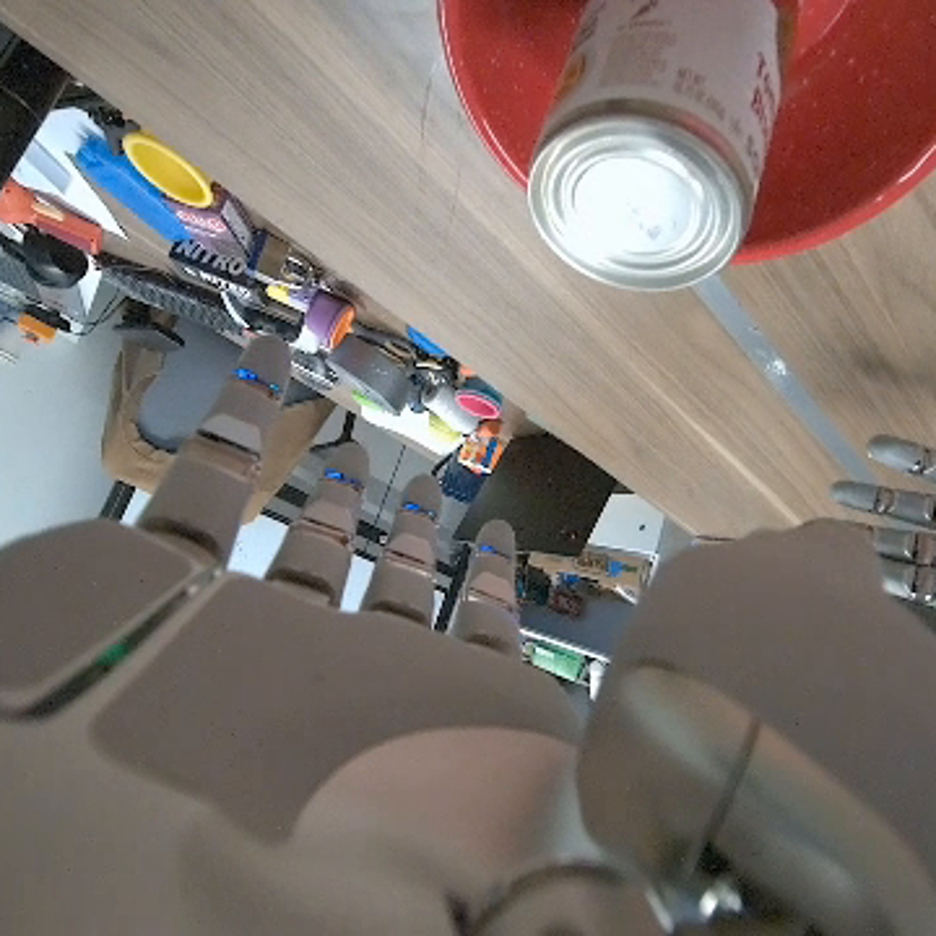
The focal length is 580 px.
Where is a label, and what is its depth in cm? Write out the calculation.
Position in the image: (682, 35)
Edge pixels: (576, 36), (778, 103)
Size in pixels = sqrt((778 - 576)^2 + (103 - 36)^2) = 213 px
True size ≈ 5.7 cm
Distance from the camera = focal length * true size / size in pixels = 580 * 5.7 / 213 = 15.5 cm
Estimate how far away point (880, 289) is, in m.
0.296
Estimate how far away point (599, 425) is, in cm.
56.5
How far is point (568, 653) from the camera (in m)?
2.042
